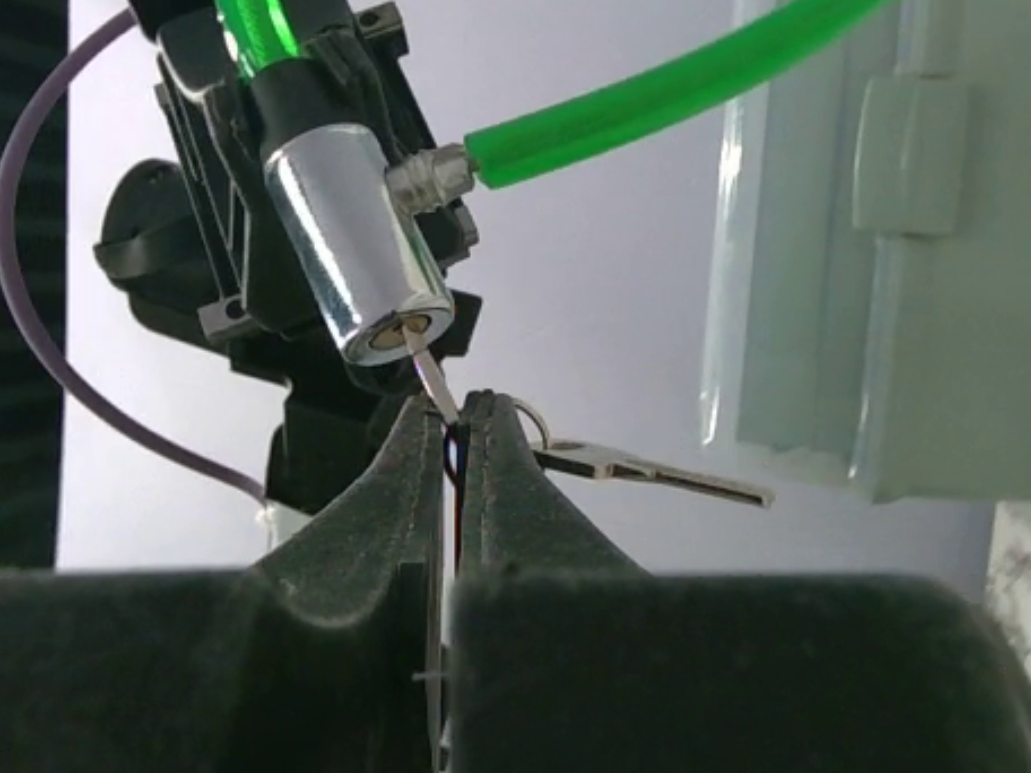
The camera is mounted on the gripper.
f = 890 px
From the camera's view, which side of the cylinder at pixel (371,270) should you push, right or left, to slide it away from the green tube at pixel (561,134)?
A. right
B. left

A

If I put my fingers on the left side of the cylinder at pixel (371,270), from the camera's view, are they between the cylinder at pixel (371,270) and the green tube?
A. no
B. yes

A

